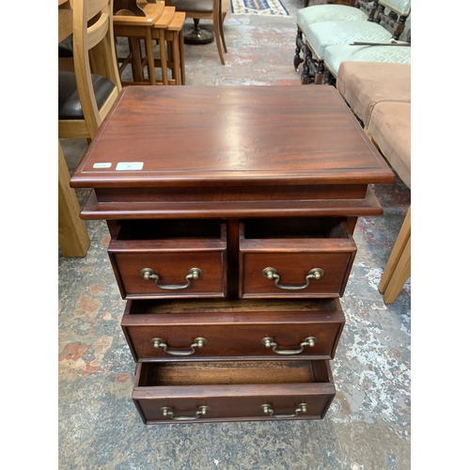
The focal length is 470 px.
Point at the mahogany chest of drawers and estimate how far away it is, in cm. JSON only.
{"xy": [231, 243], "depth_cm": 85.6}
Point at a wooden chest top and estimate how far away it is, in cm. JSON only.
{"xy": [228, 139], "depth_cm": 83.6}
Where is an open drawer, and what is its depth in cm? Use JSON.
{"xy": [232, 329], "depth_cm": 89.1}
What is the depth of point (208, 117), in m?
0.897
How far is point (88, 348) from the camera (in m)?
1.193
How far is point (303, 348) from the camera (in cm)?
92.3
